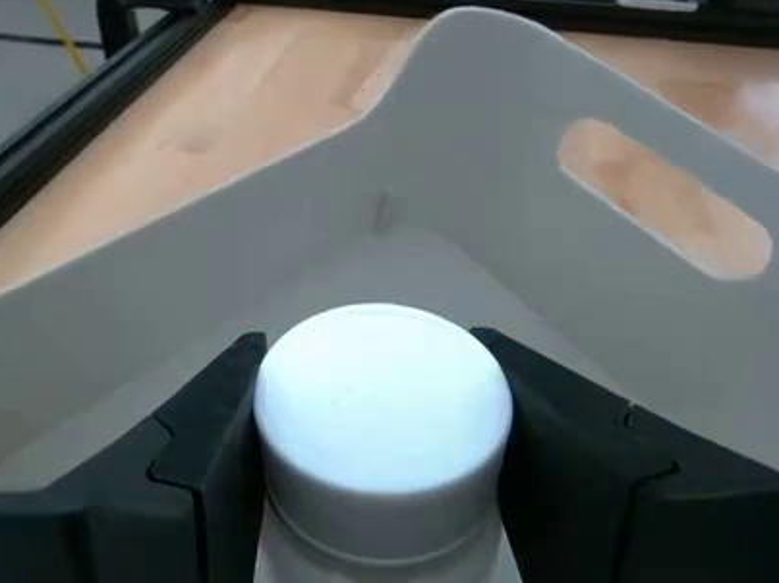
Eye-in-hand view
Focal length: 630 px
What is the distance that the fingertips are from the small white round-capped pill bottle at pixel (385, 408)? Roughly 2.8 cm.
